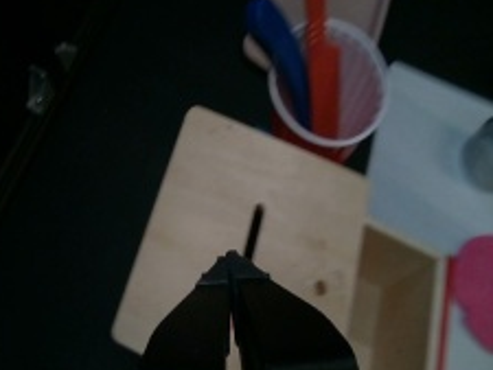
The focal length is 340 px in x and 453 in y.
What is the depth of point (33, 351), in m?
0.34
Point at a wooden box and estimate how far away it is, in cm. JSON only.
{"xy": [207, 178], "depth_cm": 26.1}
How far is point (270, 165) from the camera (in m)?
0.26
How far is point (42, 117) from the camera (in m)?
0.40
